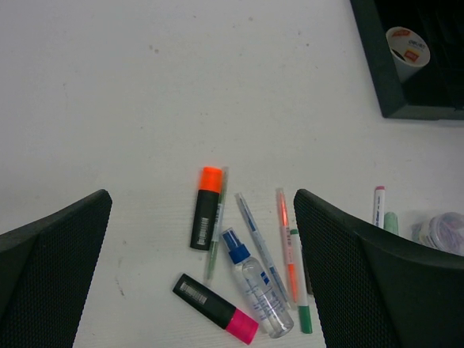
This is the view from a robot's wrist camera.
the green pen near <214, 241> offset from gripper (L/R) = 0.8 centimeters right.
tool tip to the orange highlighter near <282, 203> along axis = 15.1 centimeters.
the orange highlighter near <282, 203> side-to-side offset relative to the gripper = 9.8 centimeters right.
camera-to-green pen near <214, 241> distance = 37.6 centimeters.
